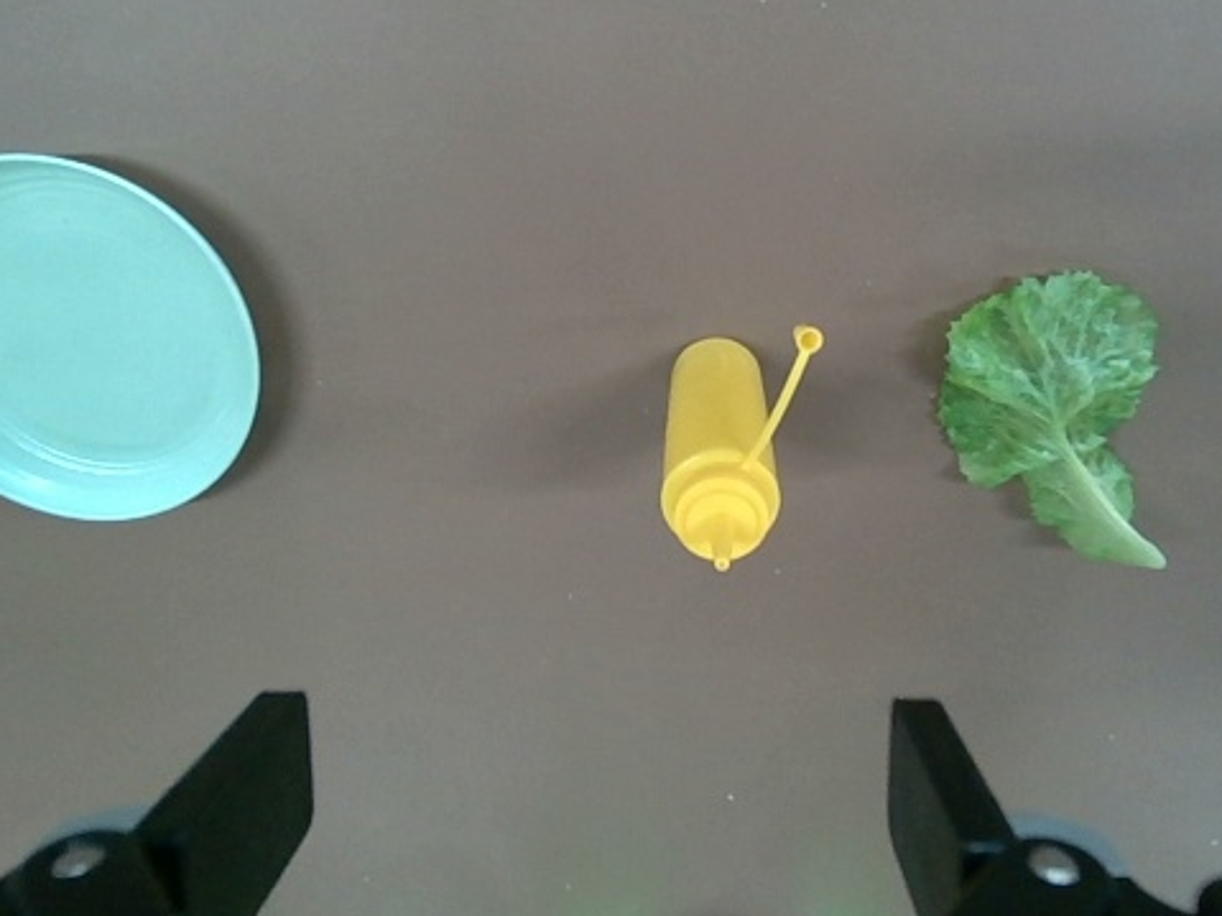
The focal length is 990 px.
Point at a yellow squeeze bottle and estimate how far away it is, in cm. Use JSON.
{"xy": [723, 496], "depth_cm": 38.1}
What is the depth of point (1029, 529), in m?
0.556
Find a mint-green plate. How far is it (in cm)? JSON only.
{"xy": [59, 330], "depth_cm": 51.6}
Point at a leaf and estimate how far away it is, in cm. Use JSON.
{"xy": [1052, 358], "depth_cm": 49.5}
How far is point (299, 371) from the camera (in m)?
0.528
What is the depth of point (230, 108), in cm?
47.9
